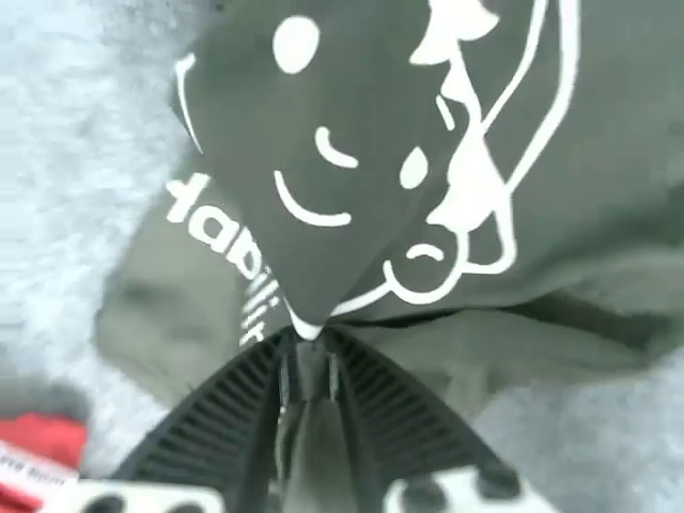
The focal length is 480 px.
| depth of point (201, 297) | 0.164 metres |
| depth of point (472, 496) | 0.073 metres |
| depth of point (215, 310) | 0.164 metres |
